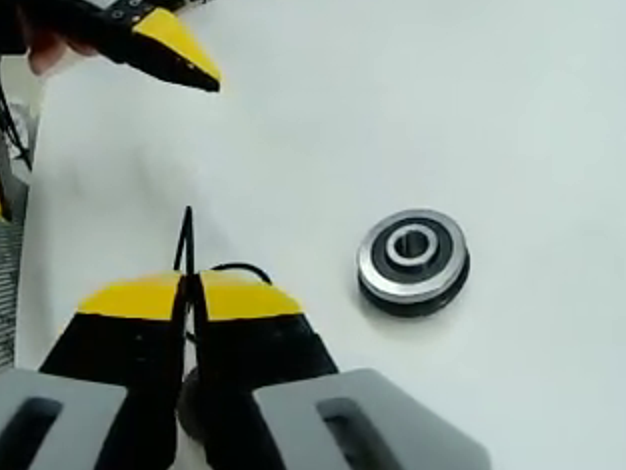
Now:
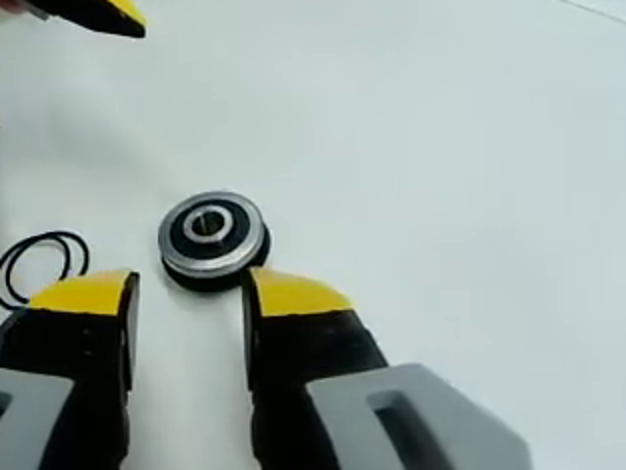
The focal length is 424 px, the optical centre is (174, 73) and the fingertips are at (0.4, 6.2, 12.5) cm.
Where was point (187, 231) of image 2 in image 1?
[390, 252]
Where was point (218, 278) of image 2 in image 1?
[424, 302]
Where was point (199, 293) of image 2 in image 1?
[399, 316]
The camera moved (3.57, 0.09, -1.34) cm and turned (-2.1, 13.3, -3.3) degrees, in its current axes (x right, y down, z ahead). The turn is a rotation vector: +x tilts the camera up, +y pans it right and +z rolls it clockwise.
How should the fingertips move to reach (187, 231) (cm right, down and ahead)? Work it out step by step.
In image 1: (390, 252)
Lens distortion: too large to triangulate
Estimated depth ≈ 15.5 cm
Right of the camera ≈ 0.5 cm
Down from the camera ≈ 6.0 cm
Offset = (right, down, depth) − fingertips = (0.5, 6.0, 15.5) − (0.4, 6.2, 12.5) = (0.1, -0.2, 3.0) cm
Would closing now pinch that exact spot? no
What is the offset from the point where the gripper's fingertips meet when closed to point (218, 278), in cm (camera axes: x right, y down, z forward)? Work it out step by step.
In image 1: (424, 302)
Lens distortion: too large to triangulate
Estimated depth ≈ 14.1 cm
Right of the camera ≈ 1.6 cm
Down from the camera ≈ 7.5 cm
Offset = (right, down, depth) − fingertips = (1.6, 7.5, 14.1) − (0.4, 6.2, 12.5) = (1.2, 1.3, 1.6) cm
Would closing now pinch that exact spot? no
